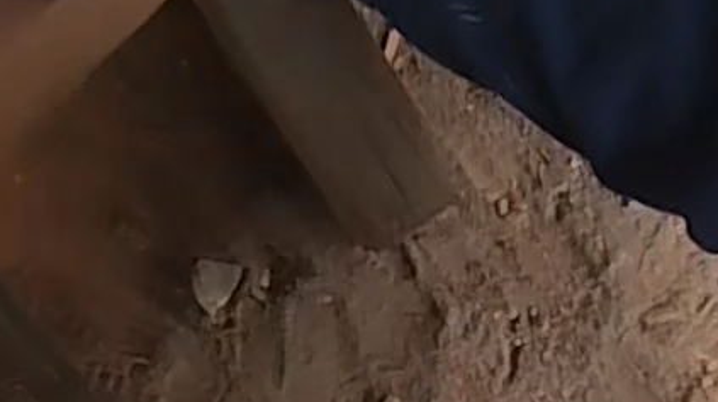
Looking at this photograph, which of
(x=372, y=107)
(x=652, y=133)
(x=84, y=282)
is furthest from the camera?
(x=84, y=282)

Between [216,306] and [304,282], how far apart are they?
0.049 metres

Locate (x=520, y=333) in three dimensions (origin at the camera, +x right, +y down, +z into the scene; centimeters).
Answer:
(8.7, 7.1, 54.3)

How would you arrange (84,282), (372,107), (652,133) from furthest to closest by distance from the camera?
1. (84,282)
2. (372,107)
3. (652,133)

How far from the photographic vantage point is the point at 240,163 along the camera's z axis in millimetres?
544

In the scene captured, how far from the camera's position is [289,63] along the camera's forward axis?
43.5 cm

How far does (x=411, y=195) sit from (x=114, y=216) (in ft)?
0.600

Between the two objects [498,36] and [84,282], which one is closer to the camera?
[498,36]

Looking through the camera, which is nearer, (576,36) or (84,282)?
(576,36)

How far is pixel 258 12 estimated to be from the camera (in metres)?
0.430

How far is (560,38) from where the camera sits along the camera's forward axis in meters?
0.303

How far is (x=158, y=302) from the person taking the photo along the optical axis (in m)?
0.534

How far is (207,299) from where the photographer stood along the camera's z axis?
52.7 cm

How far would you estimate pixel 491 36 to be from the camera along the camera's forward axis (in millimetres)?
320

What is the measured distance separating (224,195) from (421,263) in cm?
11.3

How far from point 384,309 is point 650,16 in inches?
11.09

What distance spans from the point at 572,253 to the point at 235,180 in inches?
7.42

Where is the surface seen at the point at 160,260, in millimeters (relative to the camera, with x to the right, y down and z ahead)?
(-107, 32, 538)

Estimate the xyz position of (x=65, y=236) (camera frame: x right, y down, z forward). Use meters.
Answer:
(-0.156, 0.019, 0.529)

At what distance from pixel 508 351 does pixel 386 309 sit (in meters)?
0.070

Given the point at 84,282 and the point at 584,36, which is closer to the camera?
the point at 584,36

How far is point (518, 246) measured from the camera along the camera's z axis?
551mm

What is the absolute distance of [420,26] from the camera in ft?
1.101
